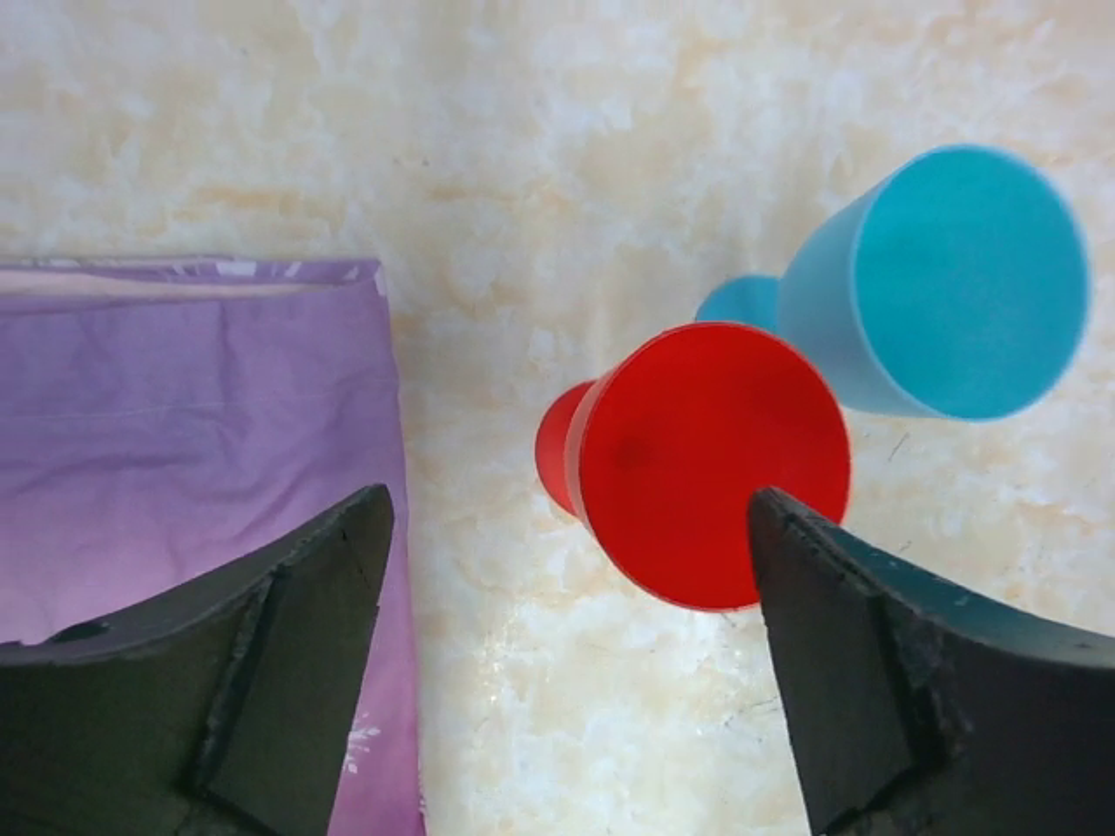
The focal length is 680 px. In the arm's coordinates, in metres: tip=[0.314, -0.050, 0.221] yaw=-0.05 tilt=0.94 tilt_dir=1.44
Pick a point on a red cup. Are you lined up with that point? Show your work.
Red cup: at (722, 387)
Spot straight below the gripper: (532, 483)
Gap right in the image ≈ 0.057 m
Gap up in the image ≈ 0.035 m
Image right, in the arm's axes = (cos(yaw), sin(yaw)) = (cos(-0.05), sin(-0.05)) = (0.999, -0.050)
Image up, in the arm's axes = (-sin(yaw), cos(yaw)) = (0.050, 0.999)
Move = gap right * image right + gap up * image up = 0.057 * (0.999, -0.050) + 0.035 * (0.050, 0.999) = (0.059, 0.032) m
Target = tip + move = (0.314, -0.050) + (0.059, 0.032) = (0.373, -0.018) m
Length of the move = sqrt(0.059^2 + 0.032^2) = 0.067 m
Lined up (within 0.02 m)? 0.067 >= 0.02, so no
